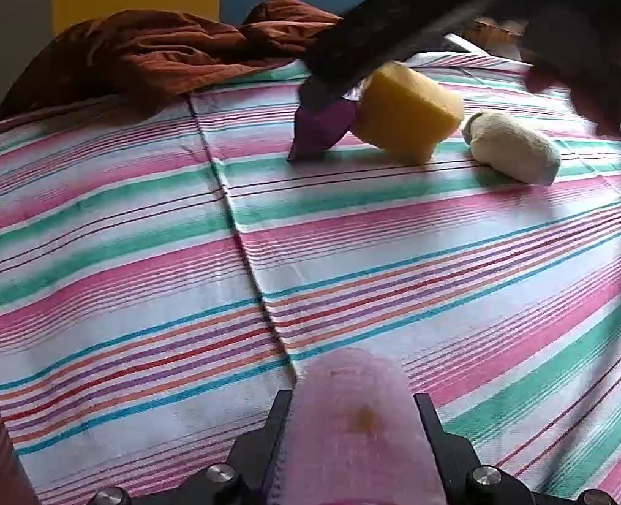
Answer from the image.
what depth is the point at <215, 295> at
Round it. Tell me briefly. Around 16 cm.
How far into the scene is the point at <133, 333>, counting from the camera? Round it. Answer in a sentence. I'd estimate 14 cm.
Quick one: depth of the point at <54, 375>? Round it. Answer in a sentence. It's roughly 12 cm from the lens.
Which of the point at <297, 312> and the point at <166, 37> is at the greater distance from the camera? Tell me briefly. The point at <166, 37>, I'd say.
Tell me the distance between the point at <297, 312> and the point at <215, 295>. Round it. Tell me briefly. 4 cm
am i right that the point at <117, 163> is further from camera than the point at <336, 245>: Yes
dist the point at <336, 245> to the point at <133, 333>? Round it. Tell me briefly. 10 cm or so.
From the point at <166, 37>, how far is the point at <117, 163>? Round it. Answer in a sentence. It comes to 13 cm.
